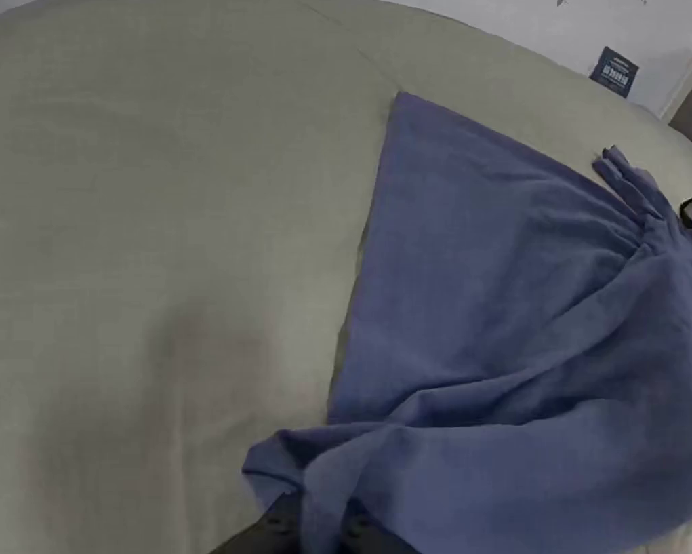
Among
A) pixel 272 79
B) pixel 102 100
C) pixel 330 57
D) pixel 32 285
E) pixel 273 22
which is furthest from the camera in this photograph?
pixel 273 22

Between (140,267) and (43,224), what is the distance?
0.075m

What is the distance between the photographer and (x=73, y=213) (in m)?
0.179

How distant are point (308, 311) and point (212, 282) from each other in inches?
1.82

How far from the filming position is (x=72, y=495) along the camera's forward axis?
0.102m

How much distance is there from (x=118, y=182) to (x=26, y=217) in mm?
60

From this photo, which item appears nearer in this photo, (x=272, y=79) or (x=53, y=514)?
(x=53, y=514)

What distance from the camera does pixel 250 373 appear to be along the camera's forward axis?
14.9cm

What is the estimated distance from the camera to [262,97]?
289mm

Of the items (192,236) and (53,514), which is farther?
(192,236)

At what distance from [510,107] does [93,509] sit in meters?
0.516

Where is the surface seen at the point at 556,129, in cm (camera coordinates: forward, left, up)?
(42.3, -26.2, 19.3)

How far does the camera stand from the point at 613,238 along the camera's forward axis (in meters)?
0.282

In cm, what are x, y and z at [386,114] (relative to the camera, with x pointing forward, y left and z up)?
(30.9, -3.5, 13.7)

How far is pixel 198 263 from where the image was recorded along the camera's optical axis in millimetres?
175

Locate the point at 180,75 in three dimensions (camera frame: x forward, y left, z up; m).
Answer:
(0.299, 0.143, 0.187)

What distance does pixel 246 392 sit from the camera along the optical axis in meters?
0.144

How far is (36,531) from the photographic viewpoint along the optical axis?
88mm

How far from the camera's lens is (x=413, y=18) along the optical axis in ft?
2.286

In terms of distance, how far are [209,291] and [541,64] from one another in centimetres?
94.9

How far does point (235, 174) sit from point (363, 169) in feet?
0.269

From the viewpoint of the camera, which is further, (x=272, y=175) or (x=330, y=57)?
(x=330, y=57)

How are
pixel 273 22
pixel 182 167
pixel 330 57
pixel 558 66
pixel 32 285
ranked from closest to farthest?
pixel 32 285 < pixel 182 167 < pixel 330 57 < pixel 273 22 < pixel 558 66
